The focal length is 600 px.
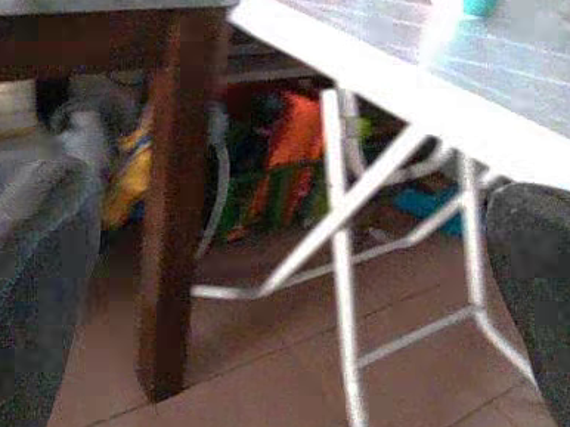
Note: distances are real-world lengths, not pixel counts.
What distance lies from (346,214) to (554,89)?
16.47 inches

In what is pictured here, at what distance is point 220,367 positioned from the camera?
42.56 inches

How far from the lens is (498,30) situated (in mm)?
634

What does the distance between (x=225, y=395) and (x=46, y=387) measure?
997 millimetres

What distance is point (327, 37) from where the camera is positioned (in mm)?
553

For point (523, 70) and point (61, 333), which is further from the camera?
point (523, 70)

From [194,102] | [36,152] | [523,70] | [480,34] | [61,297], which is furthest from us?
[36,152]

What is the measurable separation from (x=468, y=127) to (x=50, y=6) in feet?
1.270

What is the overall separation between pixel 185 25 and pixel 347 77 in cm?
20.9

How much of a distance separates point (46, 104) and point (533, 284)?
1.212 meters

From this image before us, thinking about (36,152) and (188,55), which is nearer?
(188,55)

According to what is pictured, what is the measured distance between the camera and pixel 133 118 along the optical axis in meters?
1.151

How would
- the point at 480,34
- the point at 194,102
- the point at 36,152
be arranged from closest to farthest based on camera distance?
the point at 480,34
the point at 194,102
the point at 36,152

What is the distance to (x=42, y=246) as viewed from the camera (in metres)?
0.074

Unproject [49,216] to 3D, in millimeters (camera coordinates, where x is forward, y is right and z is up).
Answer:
(78, -31, 0)

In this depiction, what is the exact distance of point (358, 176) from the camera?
1011mm

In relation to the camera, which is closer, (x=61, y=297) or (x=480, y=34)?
(x=61, y=297)

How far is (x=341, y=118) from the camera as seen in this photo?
0.926m

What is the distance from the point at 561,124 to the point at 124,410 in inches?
32.15

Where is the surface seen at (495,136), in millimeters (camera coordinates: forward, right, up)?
(427, 149, 55)

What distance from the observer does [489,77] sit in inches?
19.19

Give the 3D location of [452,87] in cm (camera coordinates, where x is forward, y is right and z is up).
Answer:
(45.5, 12.8, 9.6)

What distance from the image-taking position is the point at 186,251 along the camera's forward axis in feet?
2.810
